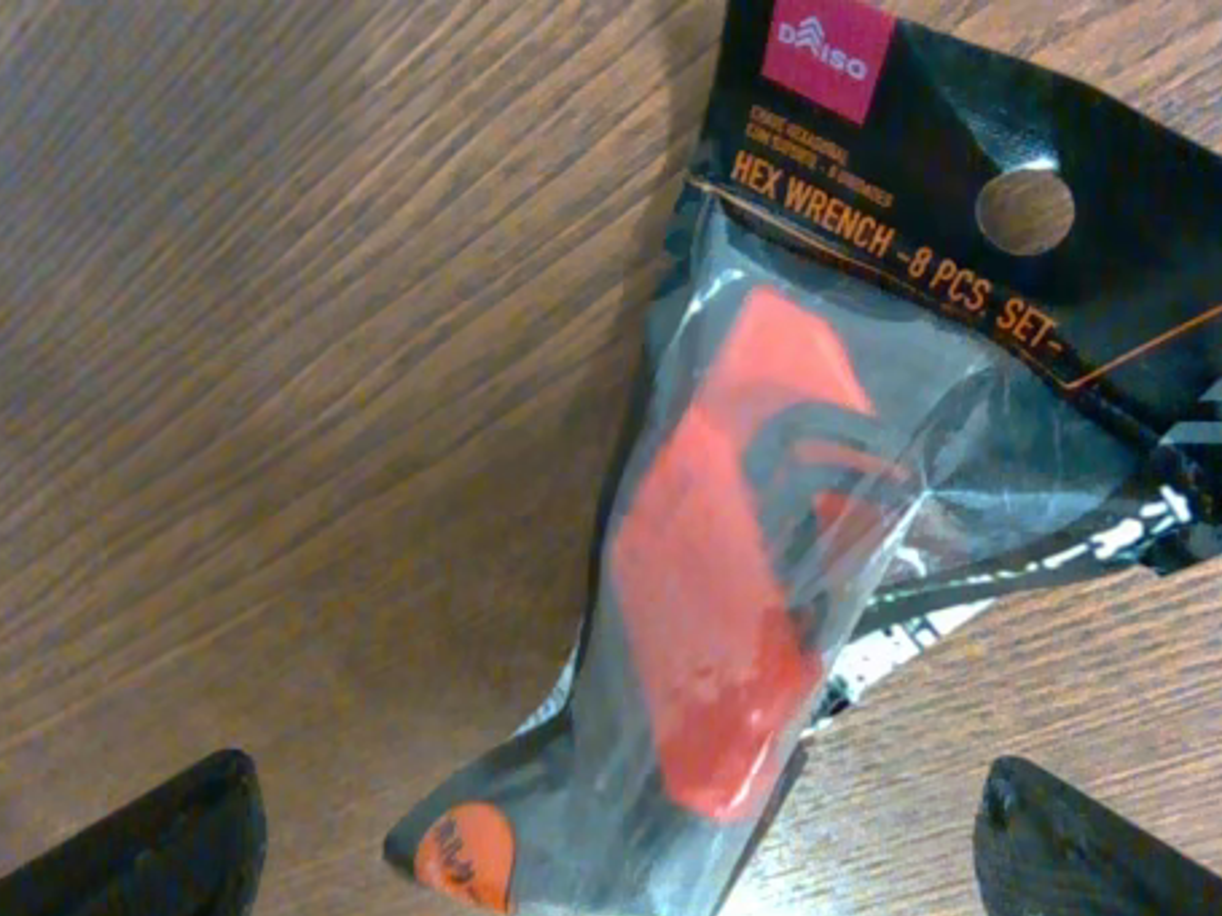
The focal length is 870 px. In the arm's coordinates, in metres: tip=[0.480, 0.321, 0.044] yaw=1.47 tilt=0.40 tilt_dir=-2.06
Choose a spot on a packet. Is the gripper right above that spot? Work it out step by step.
Packet: at (954, 420)
Spot straight below the gripper: (663, 722)
Offset right in the image ≈ 0.030 m
Offset up in the image ≈ 0.038 m
Image right, in the arm's axes = (cos(yaw), sin(yaw)) = (cos(1.47), sin(1.47)) = (0.101, 0.995)
Image up, in the arm's axes = (-sin(yaw), cos(yaw)) = (-0.995, 0.101)
Move = offset right × image right + offset up × image up = 0.030 × (0.101, 0.995) + 0.038 × (-0.995, 0.101) = (-0.035, 0.034) m
Target = tip + move = (0.480, 0.321) + (-0.035, 0.034) = (0.445, 0.355) m
Length of the move = √((-0.035)² + 0.034²) = 0.049 m
Lined up (within 0.02 m)? 0.049 ≥ 0.02, so no
